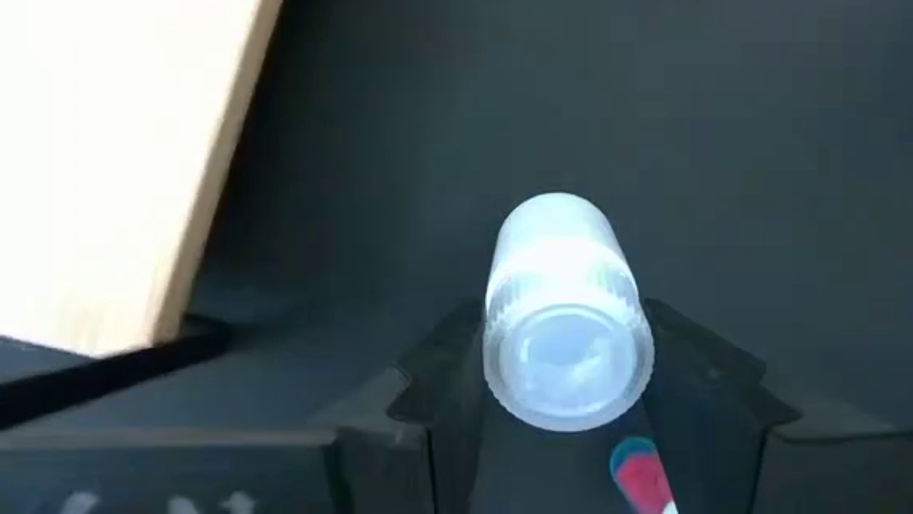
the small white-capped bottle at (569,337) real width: 2.8 centimeters
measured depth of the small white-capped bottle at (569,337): 8.8 centimeters
